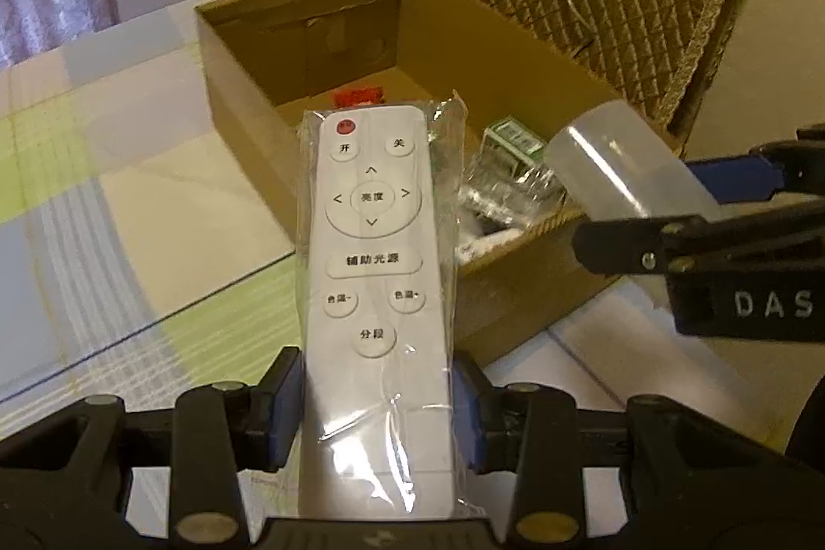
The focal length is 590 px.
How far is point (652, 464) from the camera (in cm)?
7.3
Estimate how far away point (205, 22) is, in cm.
42.3
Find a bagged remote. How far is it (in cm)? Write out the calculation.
Position in the image: (375, 285)
Endpoints: (302, 310), (453, 311)
Span in pixels = √((453 − 302)² + (311 − 310)²) = 151 px
Actual span ≈ 4.2 cm
Depth = focal length × actual span / span in pixels = 590 × 4.2 / 151 = 16.4 cm
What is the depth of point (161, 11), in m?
0.695
